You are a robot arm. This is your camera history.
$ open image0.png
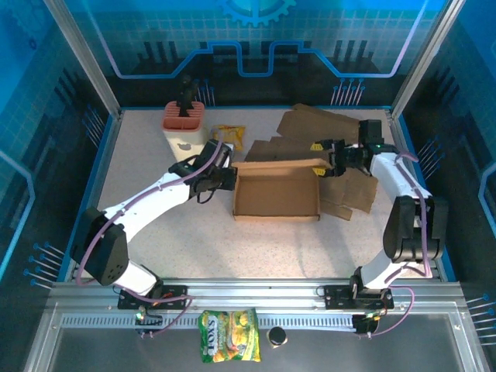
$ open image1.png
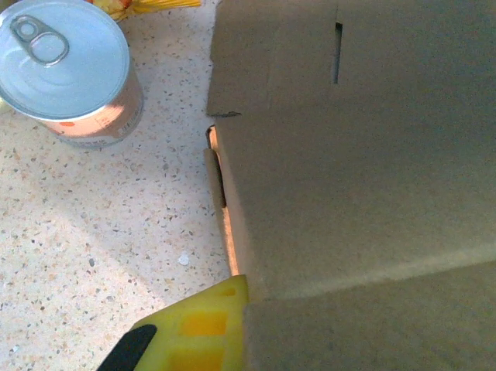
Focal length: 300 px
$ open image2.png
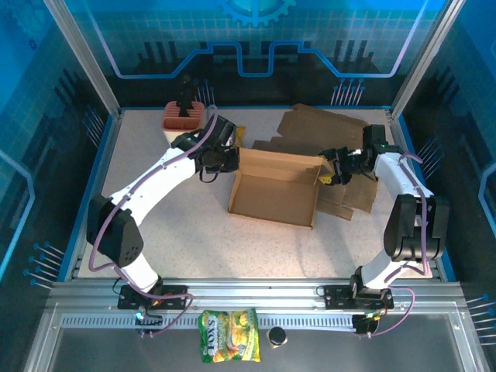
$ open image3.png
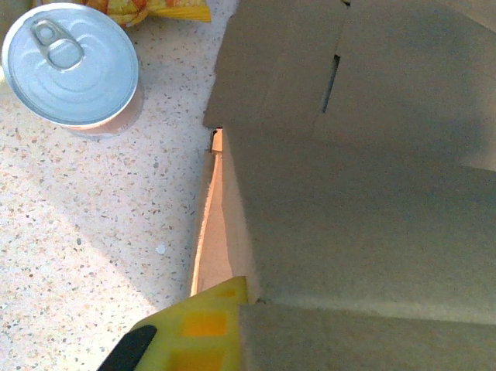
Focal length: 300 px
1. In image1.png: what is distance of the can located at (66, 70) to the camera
I'd estimate 17 cm.
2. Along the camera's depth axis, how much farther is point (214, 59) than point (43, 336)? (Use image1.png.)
That's about 5 cm.
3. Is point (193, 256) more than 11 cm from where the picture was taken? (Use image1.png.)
Yes
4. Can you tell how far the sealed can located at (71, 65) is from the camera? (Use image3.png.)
Depth: 18 cm.
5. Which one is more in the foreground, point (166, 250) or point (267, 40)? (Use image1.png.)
point (166, 250)
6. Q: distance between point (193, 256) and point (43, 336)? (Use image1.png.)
About 11 cm, straight-line.
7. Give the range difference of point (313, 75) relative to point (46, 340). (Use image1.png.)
Around 6 cm, I think.
